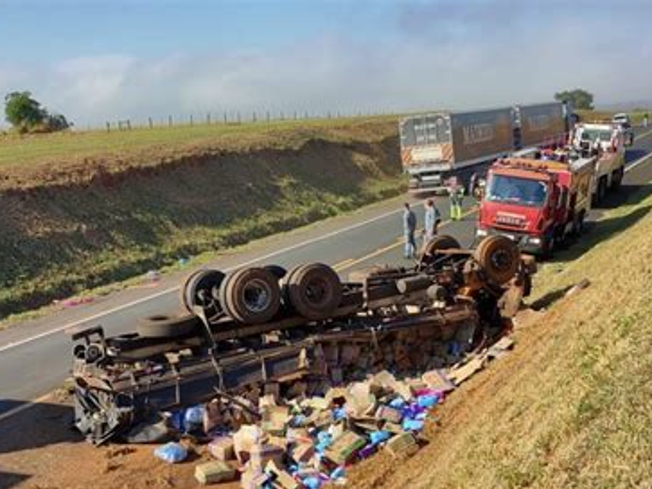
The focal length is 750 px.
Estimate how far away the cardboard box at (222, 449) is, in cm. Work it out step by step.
Edge pixels: (207, 449), (234, 449)
Real size ≈ 33.4 cm
Size in pixels = 234 - 207 = 27 px
Depth = focal length * real size / size in pixels = 750 * 33.4 / 27 = 927.8 cm
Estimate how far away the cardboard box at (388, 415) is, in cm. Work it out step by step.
Edge pixels: (376, 411), (402, 418)
Real size ≈ 34.9 cm
Size in pixels = sqrt((402 - 376)^2 + (418 - 411)^2) = 27 px
Depth = focal length * real size / size in pixels = 750 * 34.9 / 27 = 969.4 cm
